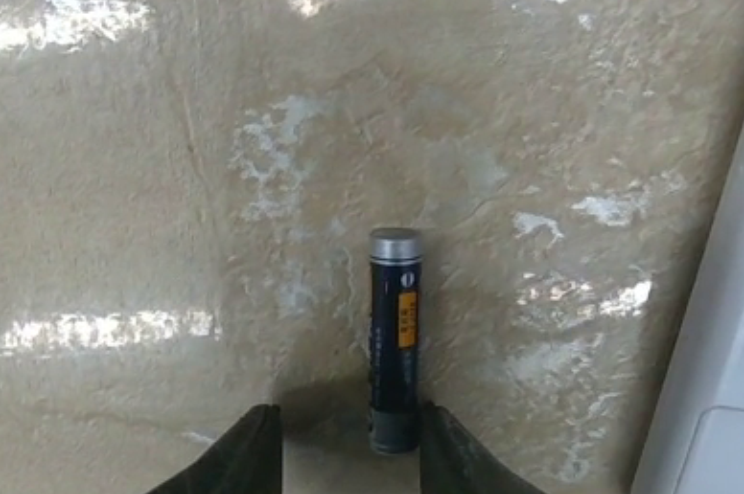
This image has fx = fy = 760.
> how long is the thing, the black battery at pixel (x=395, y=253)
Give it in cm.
roughly 4.4 cm
